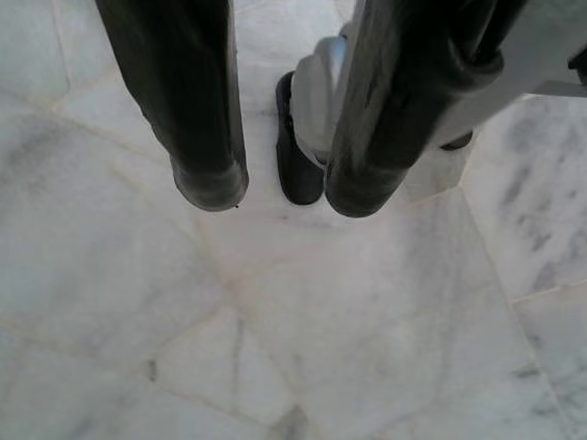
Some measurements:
<question>Give me the range from the camera to the spot at pixel column 386, row 166.</question>
<answer>about 7.7cm</answer>
<question>Along the viewing direction, how far away is the spot at pixel column 581, row 437?</question>
<answer>about 69.7cm</answer>
<question>Straight-line distance, the spot at pixel column 386, row 166 to the spot at pixel column 334, row 422?</question>
<answer>about 66.8cm</answer>
